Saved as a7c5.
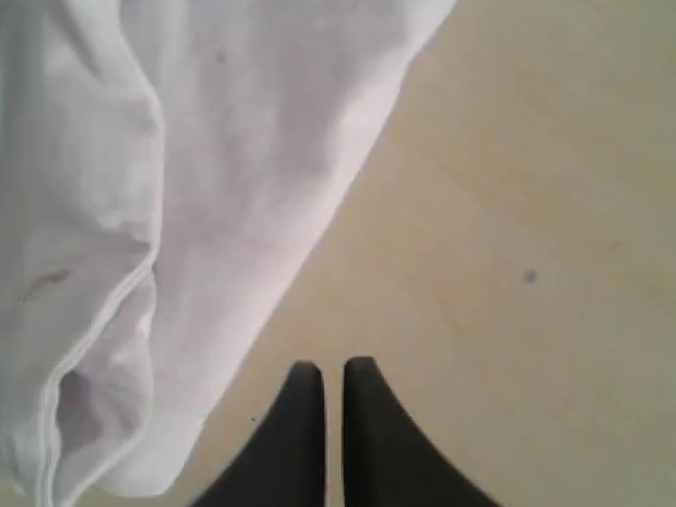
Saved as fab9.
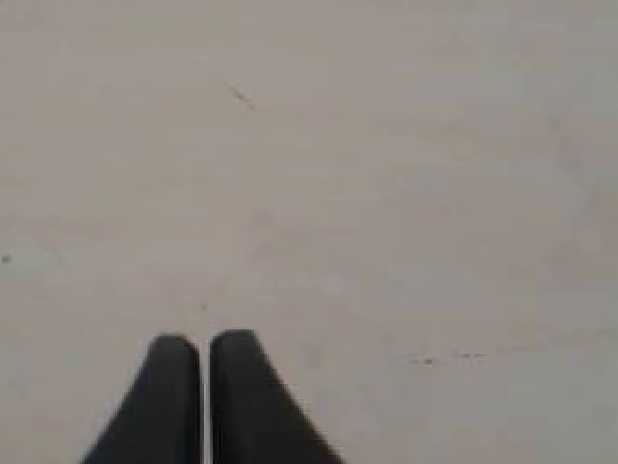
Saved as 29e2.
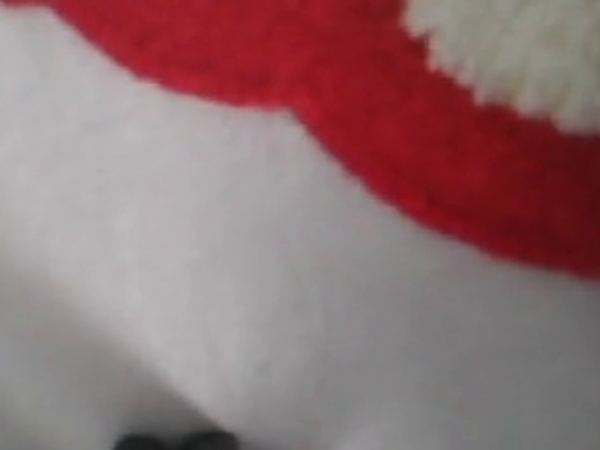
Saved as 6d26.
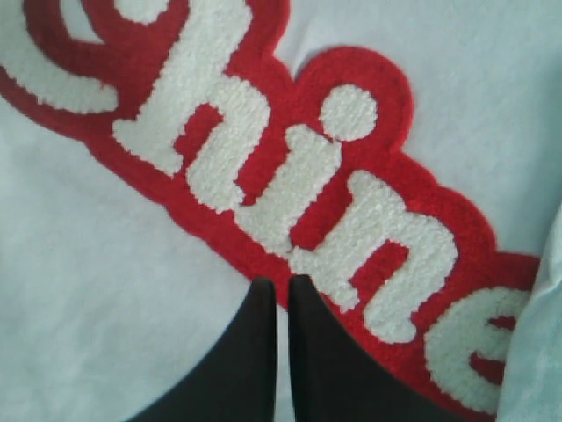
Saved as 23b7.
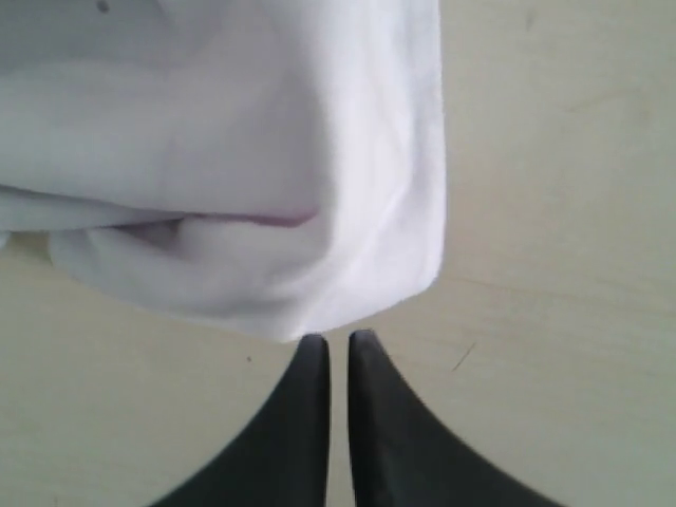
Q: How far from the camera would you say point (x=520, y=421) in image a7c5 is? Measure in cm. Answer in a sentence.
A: The distance from the camera to point (x=520, y=421) in image a7c5 is 23.8 centimetres.
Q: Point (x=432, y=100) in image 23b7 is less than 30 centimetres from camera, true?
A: yep
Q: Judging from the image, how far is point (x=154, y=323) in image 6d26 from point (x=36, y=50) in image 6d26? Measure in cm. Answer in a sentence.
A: Measured in 3D, the distance from point (x=154, y=323) in image 6d26 to point (x=36, y=50) in image 6d26 is 9.9 centimetres.
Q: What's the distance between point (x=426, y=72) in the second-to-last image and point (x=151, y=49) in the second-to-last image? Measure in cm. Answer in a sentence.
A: As the crow flies, point (x=426, y=72) in the second-to-last image to point (x=151, y=49) in the second-to-last image is 8.2 centimetres.
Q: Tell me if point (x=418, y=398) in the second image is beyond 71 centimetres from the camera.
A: nope
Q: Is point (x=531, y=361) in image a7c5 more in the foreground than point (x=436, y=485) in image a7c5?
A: nope
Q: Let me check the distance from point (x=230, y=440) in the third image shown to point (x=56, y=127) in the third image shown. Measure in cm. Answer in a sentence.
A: In the real scene, point (x=230, y=440) in the third image shown and point (x=56, y=127) in the third image shown are separated by 3.6 centimetres, point to point.
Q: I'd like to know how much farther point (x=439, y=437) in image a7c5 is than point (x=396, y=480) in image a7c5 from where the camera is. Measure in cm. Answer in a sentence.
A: Depth-wise, point (x=439, y=437) in image a7c5 exceeds point (x=396, y=480) in image a7c5 by 16.9 centimetres.
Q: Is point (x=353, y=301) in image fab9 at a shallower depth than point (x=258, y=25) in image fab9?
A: yep
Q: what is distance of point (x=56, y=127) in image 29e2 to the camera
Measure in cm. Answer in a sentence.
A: From where the picture was taken, point (x=56, y=127) in image 29e2 is about 9.2 centimetres away.
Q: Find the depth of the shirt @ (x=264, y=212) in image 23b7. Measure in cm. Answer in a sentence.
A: The range from the camera to the shirt @ (x=264, y=212) in image 23b7 is 18.5 centimetres.
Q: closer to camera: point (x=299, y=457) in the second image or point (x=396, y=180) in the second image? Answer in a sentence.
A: Out of point (x=299, y=457) in the second image and point (x=396, y=180) in the second image, closest to the camera is point (x=299, y=457) in the second image.
